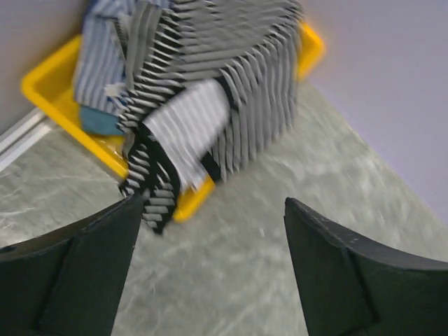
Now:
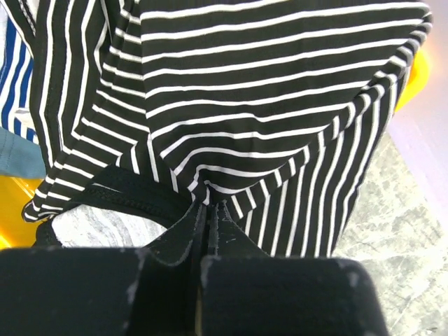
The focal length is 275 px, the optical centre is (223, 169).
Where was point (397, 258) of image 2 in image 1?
[344, 167]
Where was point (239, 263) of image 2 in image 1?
on the gripper
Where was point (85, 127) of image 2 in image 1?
[154, 75]
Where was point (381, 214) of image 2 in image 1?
[325, 138]
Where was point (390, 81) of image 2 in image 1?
[291, 32]
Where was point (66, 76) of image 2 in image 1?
[142, 53]
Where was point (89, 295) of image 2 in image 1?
on the gripper
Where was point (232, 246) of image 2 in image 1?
on the gripper
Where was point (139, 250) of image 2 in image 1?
on the gripper
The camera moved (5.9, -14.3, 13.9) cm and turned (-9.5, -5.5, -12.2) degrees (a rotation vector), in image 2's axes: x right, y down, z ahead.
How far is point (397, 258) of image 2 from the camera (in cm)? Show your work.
In image 1: (344, 167)
Lens distortion: small
Corrected for the turn = (344, 167) rotated by (9.5, 5.5, 12.2) degrees = (380, 150)
Disparity in y = 150 - 258 = -108 px
Pixels from centre = 150 - 169 = -19 px
Depth = (focal length * move down - pixels from centre * move ahead) / disparity = (275 * (-14.3) - (-19) * 13.9) / (-108) = (-3932.5 - (-264.1)) / (-108) = -3668.4 / (-108) = 34.0 cm
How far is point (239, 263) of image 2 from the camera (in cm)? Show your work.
In image 1: it moves with the camera, so can't triangulate
Estimated depth: about 3.3 cm
